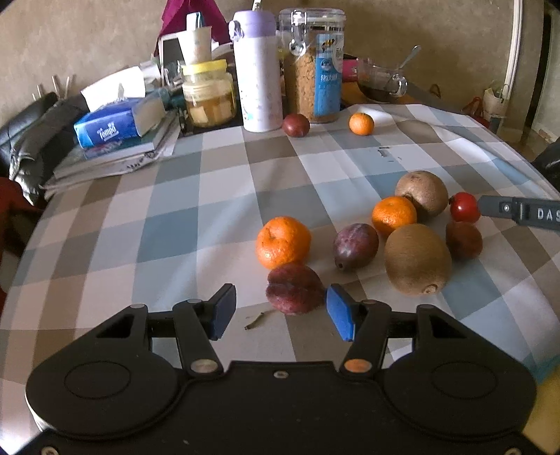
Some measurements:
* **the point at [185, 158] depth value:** 13.7 in
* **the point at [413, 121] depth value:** 15.5 in
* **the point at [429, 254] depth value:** 6.3 in
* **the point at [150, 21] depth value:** 36.5 in
